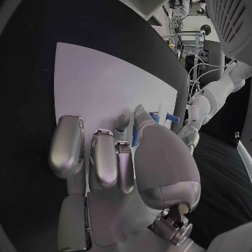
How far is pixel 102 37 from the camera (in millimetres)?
99

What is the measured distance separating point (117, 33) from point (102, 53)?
1.61 inches

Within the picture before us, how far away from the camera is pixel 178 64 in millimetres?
310

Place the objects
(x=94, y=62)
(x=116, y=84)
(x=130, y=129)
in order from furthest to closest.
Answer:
(x=130, y=129)
(x=116, y=84)
(x=94, y=62)

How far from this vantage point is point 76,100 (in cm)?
10.0

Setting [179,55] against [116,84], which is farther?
[179,55]

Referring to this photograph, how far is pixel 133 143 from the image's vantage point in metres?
0.18

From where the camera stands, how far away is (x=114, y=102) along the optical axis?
0.14 meters

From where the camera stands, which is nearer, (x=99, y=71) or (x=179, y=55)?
(x=99, y=71)

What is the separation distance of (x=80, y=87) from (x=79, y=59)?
0.091ft

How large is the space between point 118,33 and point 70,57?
0.08m

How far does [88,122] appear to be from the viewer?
117mm

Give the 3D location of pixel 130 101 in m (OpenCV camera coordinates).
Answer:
(0.009, -0.037, 0.164)

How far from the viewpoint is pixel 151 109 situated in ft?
0.71

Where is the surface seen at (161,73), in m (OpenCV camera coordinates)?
(0.100, -0.123, 0.222)

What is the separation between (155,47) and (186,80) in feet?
1.33

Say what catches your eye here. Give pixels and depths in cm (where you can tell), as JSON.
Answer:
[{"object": "blue bar", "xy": [136, 133]}, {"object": "white board", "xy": [102, 79], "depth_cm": 11.7}]

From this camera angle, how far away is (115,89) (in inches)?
5.36
